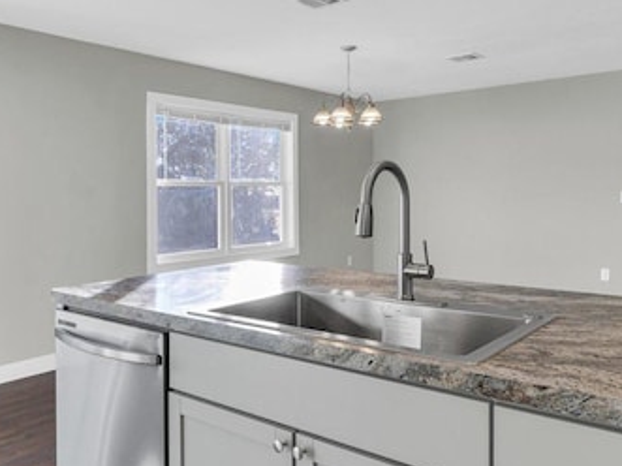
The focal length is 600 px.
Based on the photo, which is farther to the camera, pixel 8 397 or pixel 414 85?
pixel 414 85

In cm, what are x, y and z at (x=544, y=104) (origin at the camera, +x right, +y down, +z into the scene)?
(240, -135, 629)

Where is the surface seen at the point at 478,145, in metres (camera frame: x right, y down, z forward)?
(1.86, -0.99, 6.78)

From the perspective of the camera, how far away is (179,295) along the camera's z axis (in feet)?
6.63

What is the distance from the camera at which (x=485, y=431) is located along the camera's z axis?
122 centimetres

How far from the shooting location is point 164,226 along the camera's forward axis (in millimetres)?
5237

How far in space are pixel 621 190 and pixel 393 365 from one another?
17.7ft

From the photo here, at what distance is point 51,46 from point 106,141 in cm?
81

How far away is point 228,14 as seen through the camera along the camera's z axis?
3718 millimetres

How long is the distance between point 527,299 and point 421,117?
550 cm

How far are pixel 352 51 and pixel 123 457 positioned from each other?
3710mm

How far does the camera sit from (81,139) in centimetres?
443

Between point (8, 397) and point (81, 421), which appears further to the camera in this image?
point (8, 397)

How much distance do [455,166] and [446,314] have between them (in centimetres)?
538

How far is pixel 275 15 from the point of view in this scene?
377 cm

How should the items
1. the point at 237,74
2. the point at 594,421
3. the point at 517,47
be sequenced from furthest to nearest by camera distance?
the point at 237,74
the point at 517,47
the point at 594,421

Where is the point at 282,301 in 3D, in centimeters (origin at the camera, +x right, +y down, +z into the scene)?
(-10, 23, 209)

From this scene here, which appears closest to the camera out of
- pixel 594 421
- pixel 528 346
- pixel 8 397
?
pixel 594 421

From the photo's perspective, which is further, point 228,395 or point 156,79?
point 156,79

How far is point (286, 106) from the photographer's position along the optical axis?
252 inches

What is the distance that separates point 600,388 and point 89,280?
4.08 metres

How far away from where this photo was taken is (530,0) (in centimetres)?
357

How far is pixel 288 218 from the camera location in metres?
6.56
